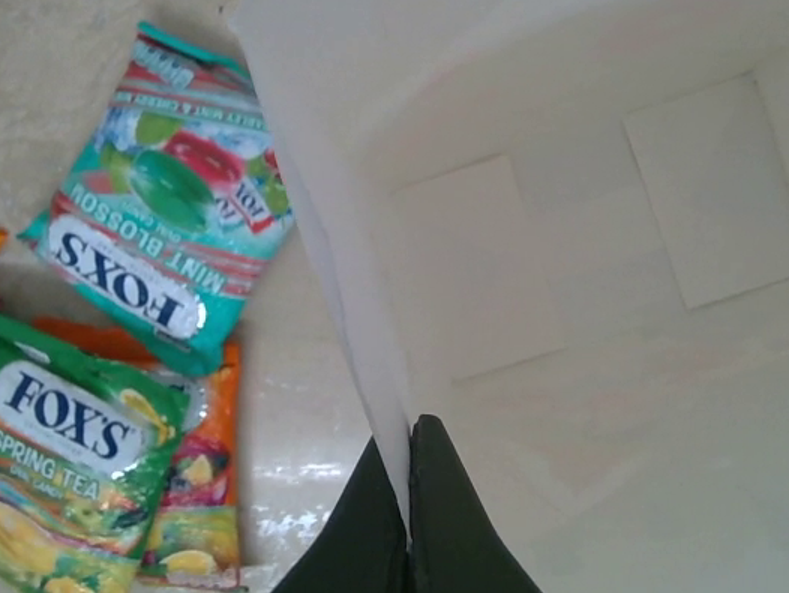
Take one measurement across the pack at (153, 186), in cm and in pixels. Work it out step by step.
Real span: about 11.5 cm
Edge pixels: (86, 148), (272, 254)
Span in the image = sqrt((272 - 86)^2 + (254 - 148)^2) = 214 px
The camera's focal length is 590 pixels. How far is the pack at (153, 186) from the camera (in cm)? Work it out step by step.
Distance = focal length * real span / span in the image = 590 * 11.5 / 214 = 31.7 cm
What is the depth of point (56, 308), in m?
0.359
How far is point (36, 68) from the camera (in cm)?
34.0
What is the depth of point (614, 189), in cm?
31.9
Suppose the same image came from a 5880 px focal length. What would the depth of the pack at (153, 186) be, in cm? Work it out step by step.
Distance = focal length * real span / span in the image = 5880 * 11.5 / 214 = 316.0 cm
